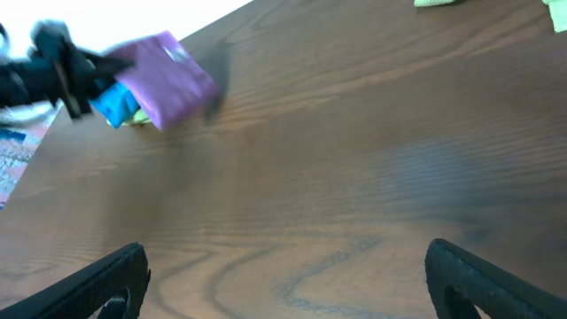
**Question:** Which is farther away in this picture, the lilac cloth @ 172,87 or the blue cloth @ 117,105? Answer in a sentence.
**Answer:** That would be the blue cloth.

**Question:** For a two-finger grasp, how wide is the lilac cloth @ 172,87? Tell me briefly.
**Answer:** roughly 13.4 centimeters

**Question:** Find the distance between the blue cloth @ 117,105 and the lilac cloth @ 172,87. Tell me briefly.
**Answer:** Around 18.9 centimeters.

